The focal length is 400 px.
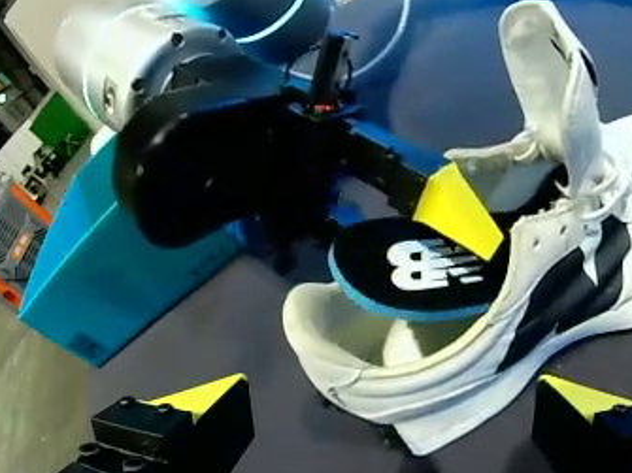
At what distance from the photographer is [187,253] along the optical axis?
0.42m

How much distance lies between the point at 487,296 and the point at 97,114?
0.877 feet

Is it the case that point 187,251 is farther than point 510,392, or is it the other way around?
point 187,251

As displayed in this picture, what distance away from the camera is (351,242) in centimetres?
16.5

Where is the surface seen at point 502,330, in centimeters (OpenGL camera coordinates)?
(7.7, -4.1, -15.1)

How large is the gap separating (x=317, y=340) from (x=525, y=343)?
3.82 inches

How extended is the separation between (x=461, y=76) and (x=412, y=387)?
387 millimetres

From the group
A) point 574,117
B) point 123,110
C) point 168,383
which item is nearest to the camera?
point 574,117

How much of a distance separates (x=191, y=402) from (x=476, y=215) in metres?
0.12

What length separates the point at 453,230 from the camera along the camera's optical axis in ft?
0.50

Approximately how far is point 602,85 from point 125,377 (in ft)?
2.04

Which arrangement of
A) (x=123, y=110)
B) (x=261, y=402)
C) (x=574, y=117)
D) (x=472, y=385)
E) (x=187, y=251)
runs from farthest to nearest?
(x=187, y=251) > (x=261, y=402) > (x=123, y=110) > (x=472, y=385) > (x=574, y=117)

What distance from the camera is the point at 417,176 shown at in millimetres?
156

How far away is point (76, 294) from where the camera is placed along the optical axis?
1.333 feet

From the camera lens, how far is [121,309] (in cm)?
44.0

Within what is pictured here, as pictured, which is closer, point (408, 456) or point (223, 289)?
point (408, 456)

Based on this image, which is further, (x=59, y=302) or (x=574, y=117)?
(x=59, y=302)

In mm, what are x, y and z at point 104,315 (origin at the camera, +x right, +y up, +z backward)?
(-264, -95, -437)

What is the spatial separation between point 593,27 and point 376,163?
1.363 feet

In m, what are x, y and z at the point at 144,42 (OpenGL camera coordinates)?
(-0.108, 0.113, -0.203)

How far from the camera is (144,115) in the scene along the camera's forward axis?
0.485 feet

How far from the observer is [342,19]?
0.80 m

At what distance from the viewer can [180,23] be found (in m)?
0.21
